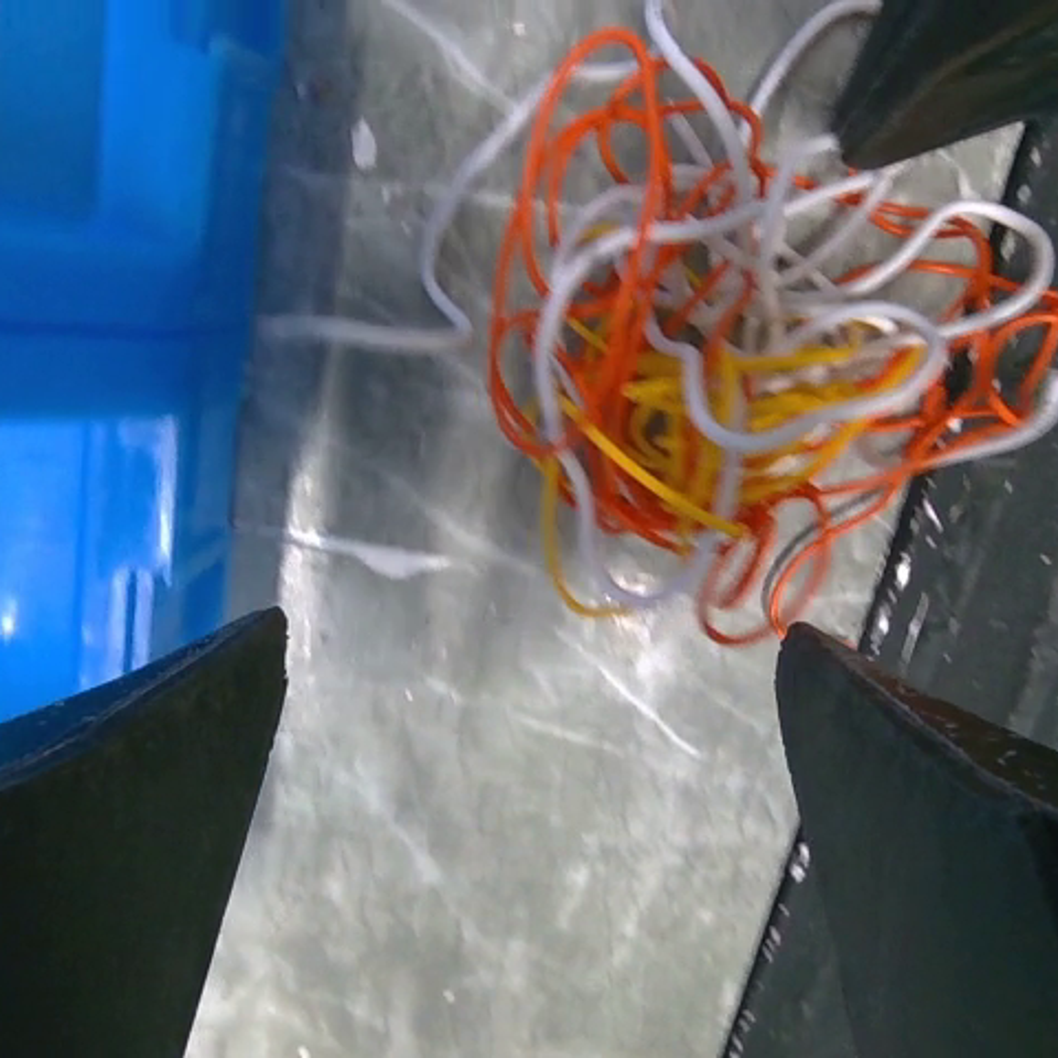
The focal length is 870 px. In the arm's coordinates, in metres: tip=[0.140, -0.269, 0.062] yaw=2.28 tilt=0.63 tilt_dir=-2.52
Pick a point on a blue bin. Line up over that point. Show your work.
Blue bin: at (65, 153)
Spot straight below the gripper: (525, 555)
Error right in the image ≈ -0.091 m
Error up in the image ≈ 0.084 m
Image right, in the arm's axes = (cos(yaw), sin(yaw)) = (cos(2.28), sin(2.28)) = (-0.651, 0.759)
Image up, in the arm's axes = (-sin(yaw), cos(yaw)) = (-0.759, -0.651)
Move = error right * image right + error up * image up = -0.091 * (-0.651, 0.759) + 0.084 * (-0.759, -0.651) = (-0.005, -0.124) m
Goal = tip + move = (0.140, -0.269) + (-0.005, -0.124) = (0.135, -0.393) m
Distance to move = sqrt((-0.005)^2 + (-0.124)^2) = 0.124 m
Lined up to begin with (within 0.02 m)? 0.124 >= 0.02, so no
